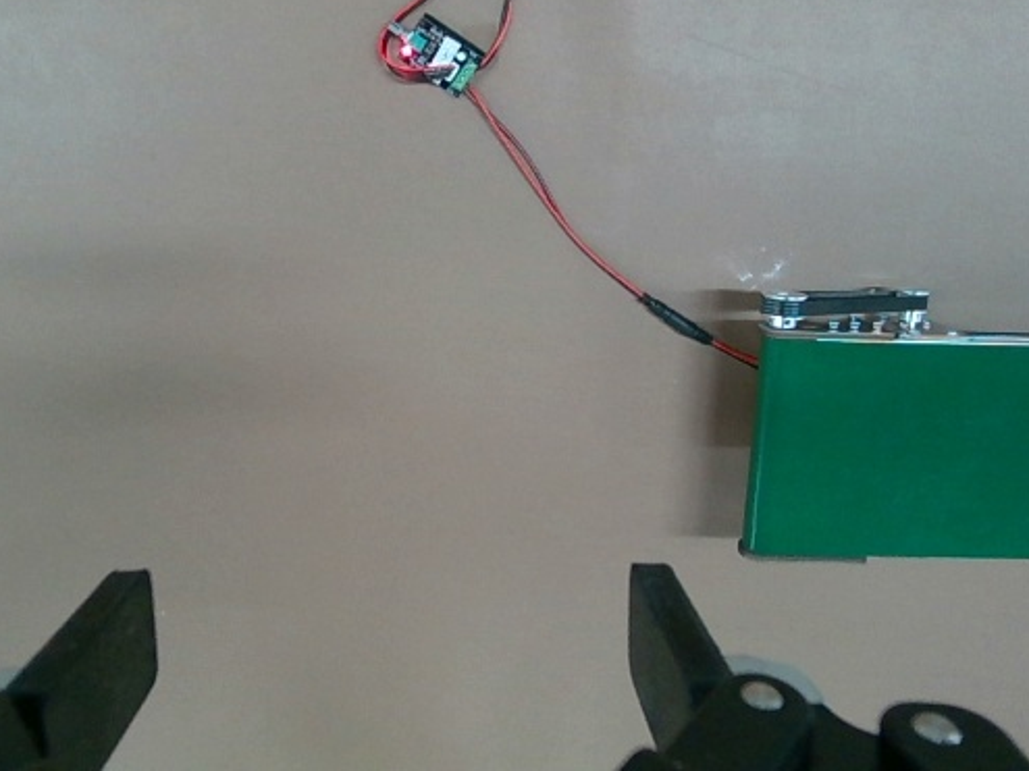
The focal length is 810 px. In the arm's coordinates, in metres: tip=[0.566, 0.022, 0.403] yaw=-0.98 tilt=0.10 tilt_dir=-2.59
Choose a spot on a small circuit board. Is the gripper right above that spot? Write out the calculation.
Small circuit board: pixel (433, 44)
Where the gripper would land: (434, 263)
Error right in the image ≈ 0.003 m
Error up in the image ≈ 0.148 m
Image right, in the arm's axes = (cos(yaw), sin(yaw)) = (cos(-0.98), sin(-0.98)) = (0.557, -0.830)
Image up, in the arm's axes = (-sin(yaw), cos(yaw)) = (0.830, 0.557)
Move = error right · image right + error up · image up = 0.003 · (0.557, -0.830) + 0.148 · (0.830, 0.557) = (0.125, 0.080) m
Target = tip + move = (0.566, 0.022) + (0.125, 0.080) = (0.691, 0.102) m
Distance to move = √(0.125² + 0.080²) = 0.148 m
Lined up (within 0.02 m)? 0.148 ≥ 0.02, so no
